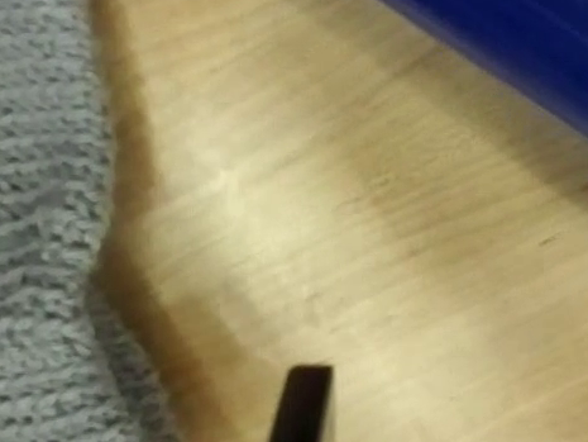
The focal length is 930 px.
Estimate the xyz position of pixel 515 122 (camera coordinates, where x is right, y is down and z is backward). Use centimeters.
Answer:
(6.2, -2.8, -25.8)

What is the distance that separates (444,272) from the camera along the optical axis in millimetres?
268

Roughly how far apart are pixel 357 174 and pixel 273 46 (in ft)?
0.136

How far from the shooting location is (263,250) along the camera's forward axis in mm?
274

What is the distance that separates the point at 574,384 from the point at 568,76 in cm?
11.9

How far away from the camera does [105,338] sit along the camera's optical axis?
271 millimetres

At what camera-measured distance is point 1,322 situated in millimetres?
248

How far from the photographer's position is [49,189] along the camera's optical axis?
250 millimetres

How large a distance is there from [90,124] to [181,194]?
0.117 ft

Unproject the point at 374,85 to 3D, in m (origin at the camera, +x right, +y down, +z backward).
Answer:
(0.023, -0.037, -0.261)

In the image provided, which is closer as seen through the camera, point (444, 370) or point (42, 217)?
point (42, 217)

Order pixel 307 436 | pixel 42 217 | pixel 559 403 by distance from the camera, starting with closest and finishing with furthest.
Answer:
pixel 307 436
pixel 42 217
pixel 559 403

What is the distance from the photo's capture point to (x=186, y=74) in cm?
26.6

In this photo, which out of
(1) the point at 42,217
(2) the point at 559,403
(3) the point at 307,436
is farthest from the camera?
(2) the point at 559,403

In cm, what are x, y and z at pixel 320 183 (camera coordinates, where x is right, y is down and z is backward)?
(0.8, -1.1, -26.8)

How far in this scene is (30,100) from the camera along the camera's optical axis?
0.824 ft

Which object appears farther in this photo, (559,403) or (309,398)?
(559,403)

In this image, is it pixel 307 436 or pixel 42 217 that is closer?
pixel 307 436

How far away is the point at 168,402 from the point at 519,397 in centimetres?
10.7

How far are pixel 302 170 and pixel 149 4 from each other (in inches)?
2.34

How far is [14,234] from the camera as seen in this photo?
25.4 centimetres

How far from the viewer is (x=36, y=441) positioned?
0.253 metres
